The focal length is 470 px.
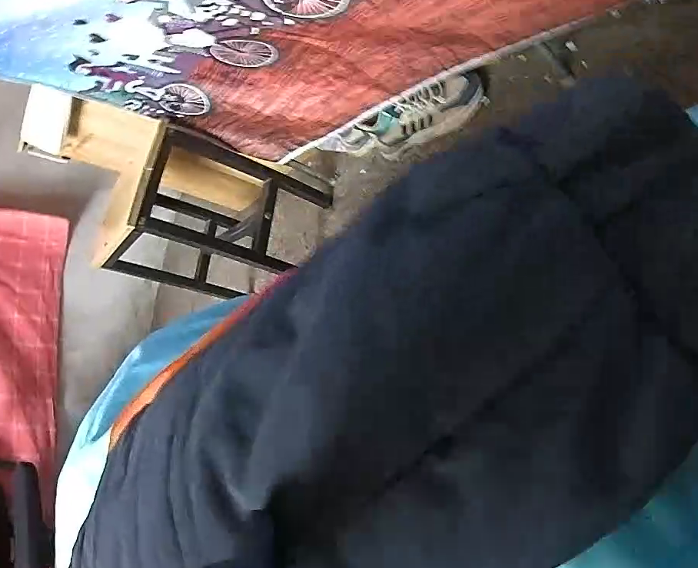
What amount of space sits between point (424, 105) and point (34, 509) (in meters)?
1.356

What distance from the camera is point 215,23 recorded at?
1.830 feet

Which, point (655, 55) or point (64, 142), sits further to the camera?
point (64, 142)

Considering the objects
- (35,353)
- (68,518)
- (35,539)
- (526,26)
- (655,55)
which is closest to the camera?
(68,518)

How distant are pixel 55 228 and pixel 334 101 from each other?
141.7 centimetres

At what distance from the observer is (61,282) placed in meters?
1.618

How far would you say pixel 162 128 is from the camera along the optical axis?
82.9 centimetres

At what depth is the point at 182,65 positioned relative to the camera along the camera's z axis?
0.637m

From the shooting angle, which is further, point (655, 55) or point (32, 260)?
point (32, 260)

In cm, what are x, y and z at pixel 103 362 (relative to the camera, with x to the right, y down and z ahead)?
(-96.6, 26.5, 166.2)

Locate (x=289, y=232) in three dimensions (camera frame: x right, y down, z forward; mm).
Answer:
(-147, -133, 1174)

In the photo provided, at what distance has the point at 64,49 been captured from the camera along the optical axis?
0.550 metres

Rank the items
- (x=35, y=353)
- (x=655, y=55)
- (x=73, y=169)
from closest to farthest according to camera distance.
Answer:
(x=655, y=55), (x=35, y=353), (x=73, y=169)

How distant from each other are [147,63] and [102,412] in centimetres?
52.1

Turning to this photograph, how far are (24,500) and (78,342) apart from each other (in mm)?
749

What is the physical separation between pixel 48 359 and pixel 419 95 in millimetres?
1541

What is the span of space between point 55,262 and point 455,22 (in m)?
1.669

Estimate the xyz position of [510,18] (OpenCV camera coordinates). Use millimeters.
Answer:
(215, -384, 556)

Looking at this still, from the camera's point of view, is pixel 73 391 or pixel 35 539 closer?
pixel 35 539

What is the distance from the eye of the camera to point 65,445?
148.2 cm

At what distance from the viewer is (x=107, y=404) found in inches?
16.18

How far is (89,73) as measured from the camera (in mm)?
625

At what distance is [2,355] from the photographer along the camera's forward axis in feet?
4.570
